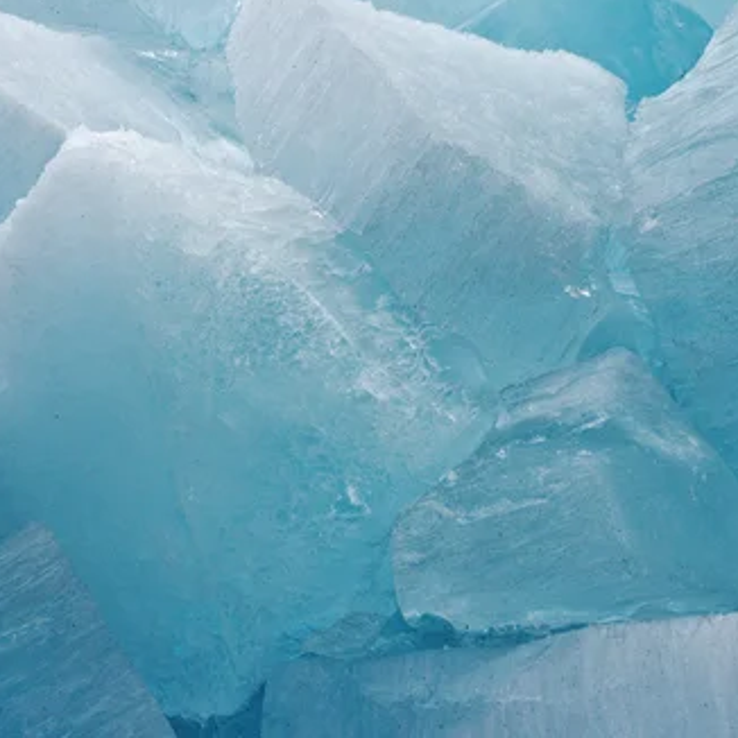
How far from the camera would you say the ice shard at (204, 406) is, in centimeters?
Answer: 238.8 cm
